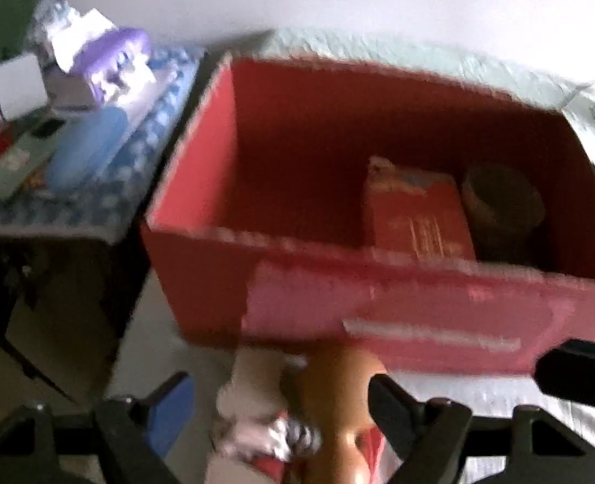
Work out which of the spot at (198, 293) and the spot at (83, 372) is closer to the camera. the spot at (198, 293)
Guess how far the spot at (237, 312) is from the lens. around 23.9 cm
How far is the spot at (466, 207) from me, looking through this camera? around 32.6 cm
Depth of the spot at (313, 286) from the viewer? around 20.6 cm
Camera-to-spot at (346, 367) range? around 22.8 cm
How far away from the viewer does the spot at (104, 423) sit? around 8.0 cm
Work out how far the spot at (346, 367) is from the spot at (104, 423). around 16.8 cm
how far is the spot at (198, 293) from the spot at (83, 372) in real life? around 89.4 cm
